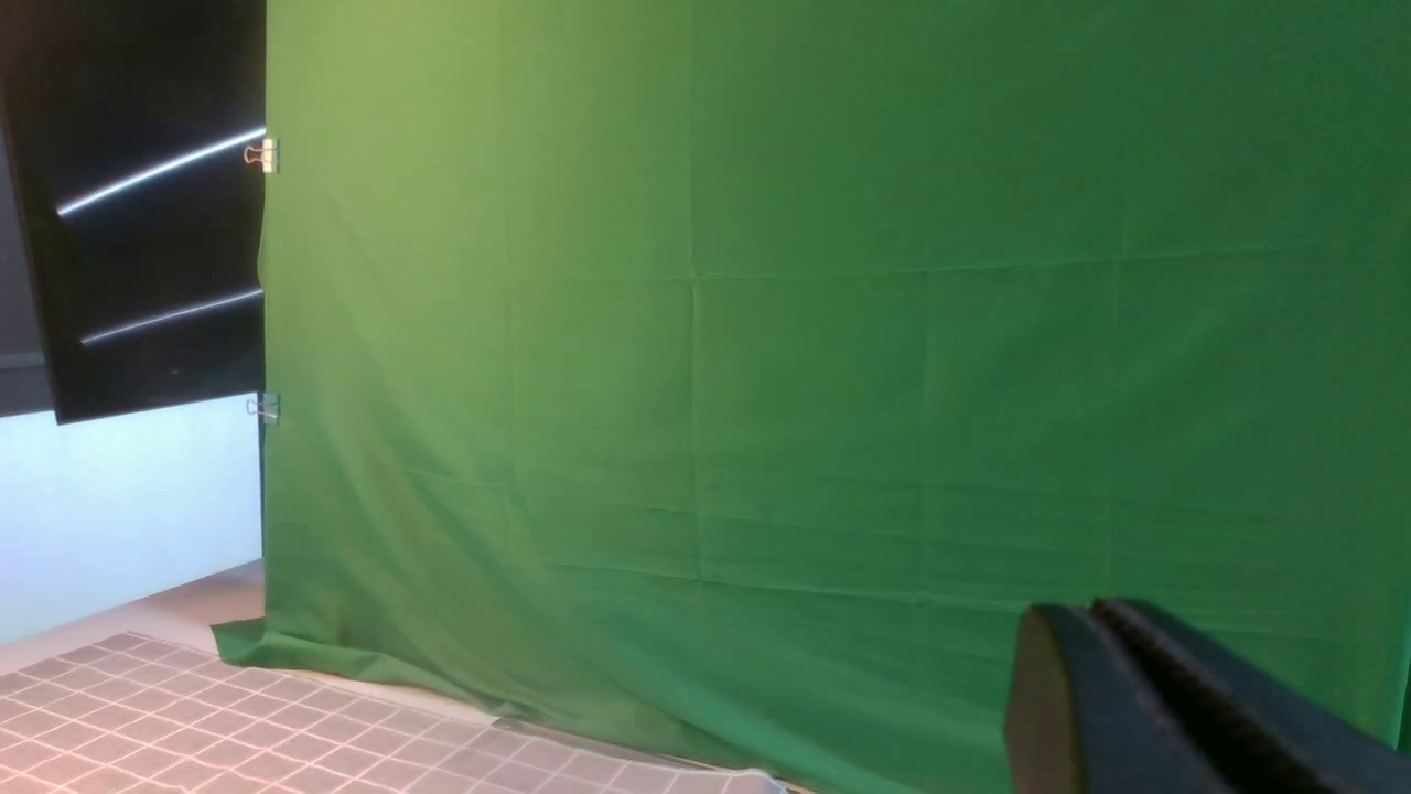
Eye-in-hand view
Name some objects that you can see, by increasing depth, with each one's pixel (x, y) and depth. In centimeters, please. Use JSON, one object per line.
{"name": "green fabric backdrop", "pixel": [722, 381], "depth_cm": 81.2}
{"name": "black monitor", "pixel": [127, 127], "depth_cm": 102.3}
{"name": "binder clip", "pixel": [267, 408], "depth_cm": 104.0}

